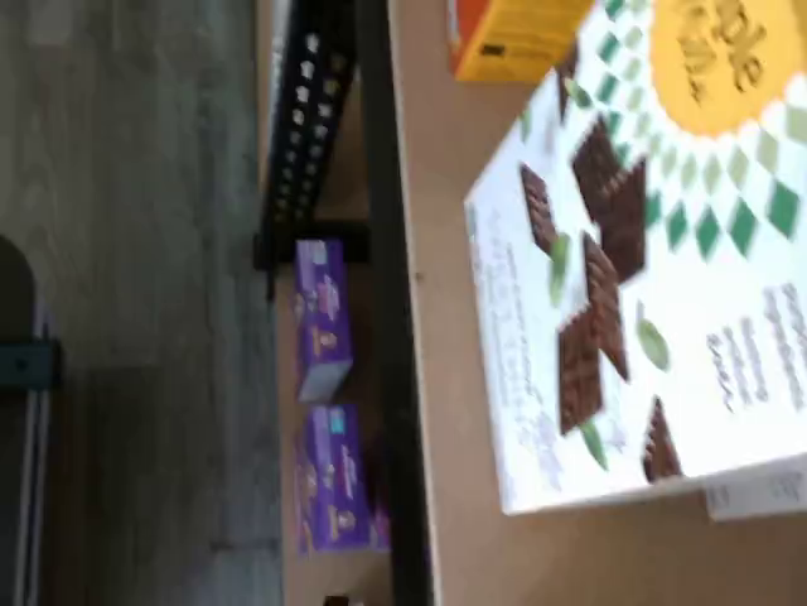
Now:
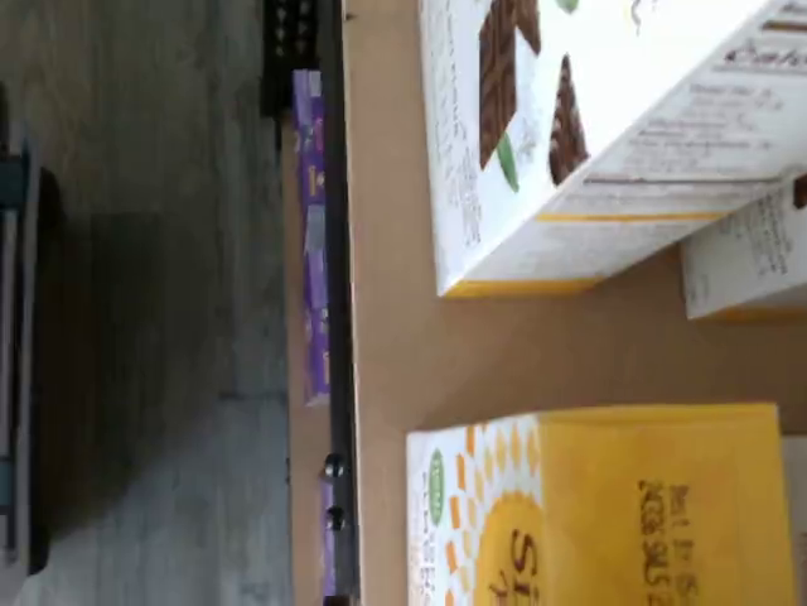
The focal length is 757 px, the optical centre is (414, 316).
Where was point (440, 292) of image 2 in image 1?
[507, 510]
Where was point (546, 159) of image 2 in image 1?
[639, 461]
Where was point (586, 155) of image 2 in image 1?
[681, 474]
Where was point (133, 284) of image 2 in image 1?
[126, 435]
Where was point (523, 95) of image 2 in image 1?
[611, 403]
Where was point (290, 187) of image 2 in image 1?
[283, 337]
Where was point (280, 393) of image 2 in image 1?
[271, 540]
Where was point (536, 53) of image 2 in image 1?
[624, 380]
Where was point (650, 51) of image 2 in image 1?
[742, 433]
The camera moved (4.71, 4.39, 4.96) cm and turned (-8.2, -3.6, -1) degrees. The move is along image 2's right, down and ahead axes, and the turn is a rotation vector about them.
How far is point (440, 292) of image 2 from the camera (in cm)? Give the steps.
Same point in image 1: (507, 510)
Lens distortion: small
Corrected for the turn = (507, 510) rotated by (8.2, 3.6, 1) degrees = (550, 401)
Parallax in x = 550 − 440 = 110 px
Pixels from centre = 550 − 414 = 136 px
Depth = (focal length × move right − pixels from centre × move ahead) ÷ parallax = (757 × 4.71 − 136 × 4.96) ÷ 110 = (3565.47 − 674.56) ÷ 110 = 2890.91 ÷ 110 = 26.3 cm
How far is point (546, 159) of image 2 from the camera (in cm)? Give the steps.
Same point in image 1: (639, 461)
Lens distortion: small
Corrected for the turn = (639, 461) rotated by (8.2, 3.6, 1) degrees = (686, 357)
Parallax in y = 357 − 159 = 198 px
Pixels from centre = 357 − 316 = 41 px
Depth = (focal length × move down − pixels from centre × move ahead) ÷ parallax = (757 × 4.39 − 41 × 4.96) ÷ 198 = (3323.23 − 203.36) ÷ 198 = 3119.87 ÷ 198 = 15.8 cm
